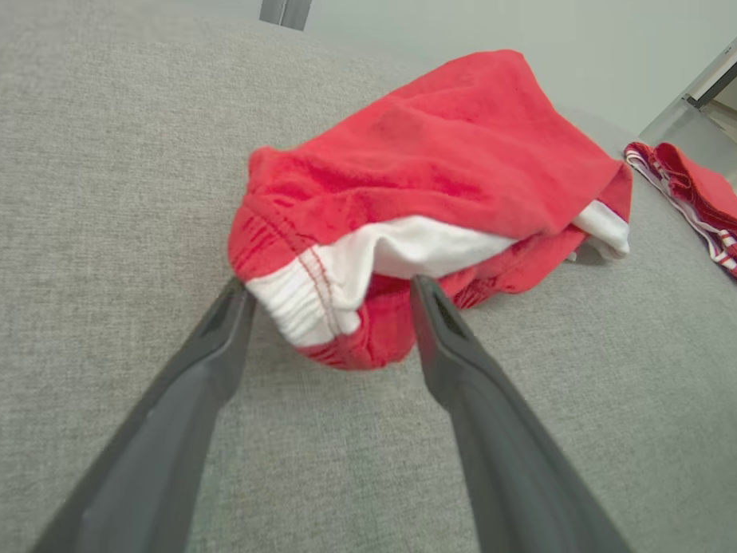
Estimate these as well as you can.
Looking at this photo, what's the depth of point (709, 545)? ~20.1 cm
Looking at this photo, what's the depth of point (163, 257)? ~14.3 cm
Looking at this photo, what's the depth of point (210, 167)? ~17.9 cm
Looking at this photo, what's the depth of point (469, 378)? ~7.8 cm
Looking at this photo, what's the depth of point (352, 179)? ~13.0 cm
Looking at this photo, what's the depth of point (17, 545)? ~8.7 cm
